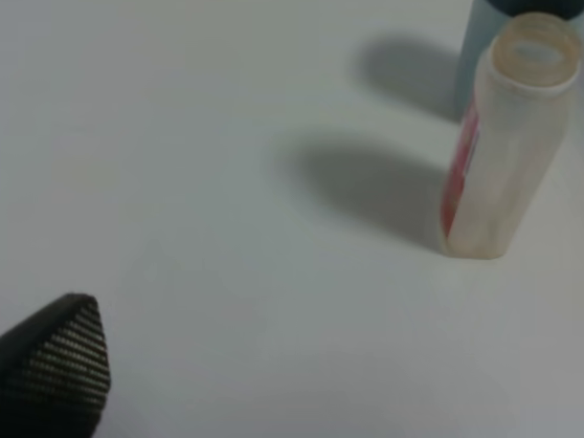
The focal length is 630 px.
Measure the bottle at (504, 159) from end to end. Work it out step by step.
Real size ≈ 14.6 cm
Edge pixels: (477, 256), (545, 13)
Size in pixels = √((545 - 477)² + (256 - 13)²) = 252 px
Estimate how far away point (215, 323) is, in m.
0.357
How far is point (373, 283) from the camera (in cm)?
37.6
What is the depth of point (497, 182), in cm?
33.7
